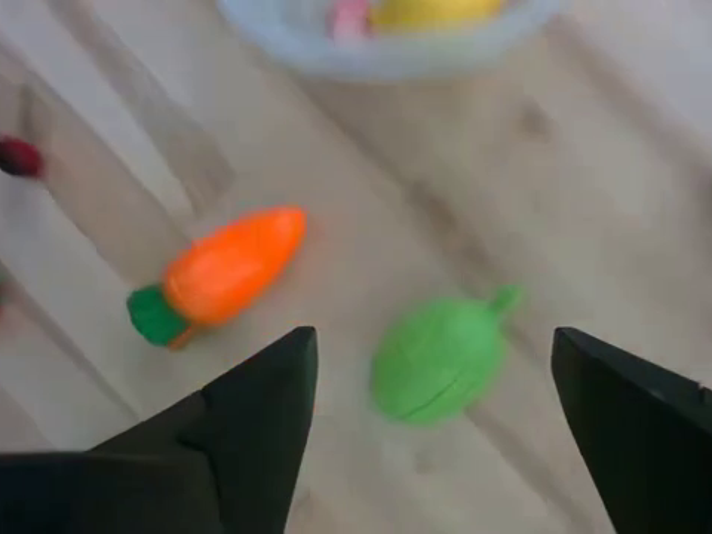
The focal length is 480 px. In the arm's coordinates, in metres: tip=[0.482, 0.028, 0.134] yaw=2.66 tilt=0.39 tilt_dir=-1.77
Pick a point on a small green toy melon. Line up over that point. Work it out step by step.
Small green toy melon: at (439, 356)
Spot straight below the gripper: (456, 312)
Offset right in the picture ≈ -0.007 m
Offset up in the picture ≈ -0.018 m
Picture right, in the arm's axes = (cos(yaw), sin(yaw)) = (cos(2.66), sin(2.66)) = (-0.886, 0.463)
Picture up, in the arm's axes = (-sin(yaw), cos(yaw)) = (-0.463, -0.886)
Move = offset right · picture right + offset up · picture up = -0.007 · (-0.886, 0.463) + (-0.018) · (-0.463, -0.886) = (0.015, 0.013) m
New position = tip + move = (0.482, 0.028) + (0.015, 0.013) = (0.497, 0.041) m
Length of the move = √(0.015² + 0.013²) = 0.01985 m
Lined up already (within 0.02 m)? 0.01985 < 0.02, so yes
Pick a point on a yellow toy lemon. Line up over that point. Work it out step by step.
Yellow toy lemon: at (420, 21)
Spot straight below the gripper: (456, 312)
Offset right in the picture ≈ -0.015 m
Offset up in the picture ≈ 0.123 m
Picture right, in the arm's axes = (cos(yaw), sin(yaw)) = (cos(2.66), sin(2.66)) = (-0.886, 0.463)
Picture up, in the arm's axes = (-sin(yaw), cos(yaw)) = (-0.463, -0.886)
Move = offset right · picture right + offset up · picture up = -0.015 · (-0.886, 0.463) + 0.123 · (-0.463, -0.886) = (-0.044, -0.116) m
New position = tip + move = (0.482, 0.028) + (-0.044, -0.116) = (0.438, -0.088) m
Length of the move = √((-0.044)² + (-0.116)²) = 0.124 m
Lined up already (within 0.02 m)? 0.124 ≥ 0.02, so no
